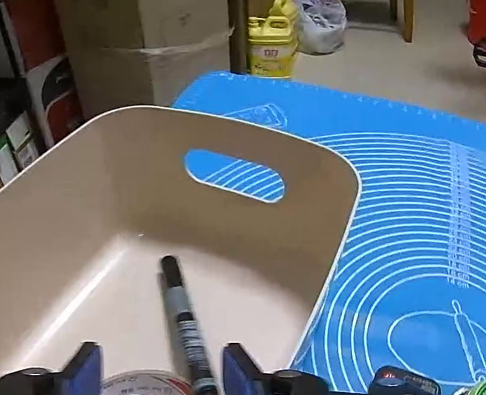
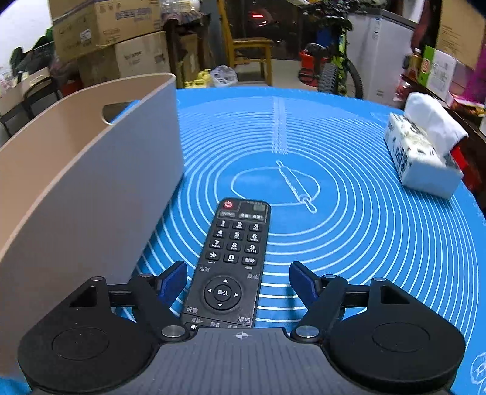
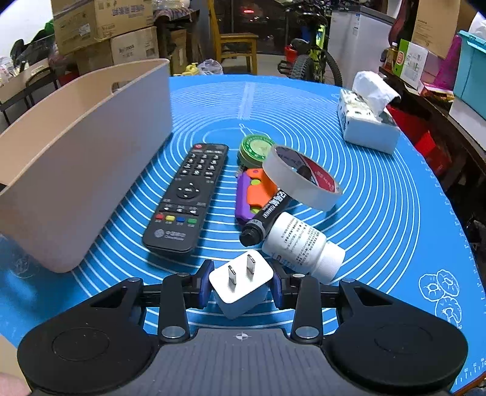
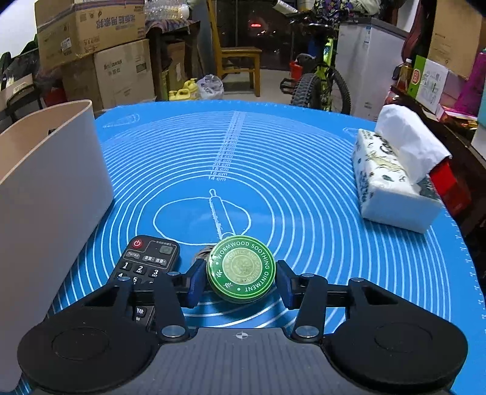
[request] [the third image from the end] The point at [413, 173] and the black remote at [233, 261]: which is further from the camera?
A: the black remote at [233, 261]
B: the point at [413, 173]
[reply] B
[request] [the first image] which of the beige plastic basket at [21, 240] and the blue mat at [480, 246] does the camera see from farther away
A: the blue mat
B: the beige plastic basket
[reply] A
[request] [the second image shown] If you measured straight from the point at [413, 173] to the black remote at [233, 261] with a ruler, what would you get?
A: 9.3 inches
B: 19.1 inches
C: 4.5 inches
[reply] A
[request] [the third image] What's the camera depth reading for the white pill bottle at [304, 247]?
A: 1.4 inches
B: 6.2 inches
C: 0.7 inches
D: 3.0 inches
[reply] B
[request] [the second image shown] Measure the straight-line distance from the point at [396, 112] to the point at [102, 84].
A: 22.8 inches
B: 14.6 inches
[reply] A
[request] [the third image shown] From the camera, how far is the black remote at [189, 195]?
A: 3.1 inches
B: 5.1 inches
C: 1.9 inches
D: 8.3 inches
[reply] D
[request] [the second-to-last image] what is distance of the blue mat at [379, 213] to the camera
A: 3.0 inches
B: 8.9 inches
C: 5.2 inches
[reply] B
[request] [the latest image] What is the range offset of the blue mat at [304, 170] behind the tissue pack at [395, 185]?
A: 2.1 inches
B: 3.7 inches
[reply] B
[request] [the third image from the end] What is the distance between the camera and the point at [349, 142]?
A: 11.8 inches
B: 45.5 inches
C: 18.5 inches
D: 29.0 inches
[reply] A
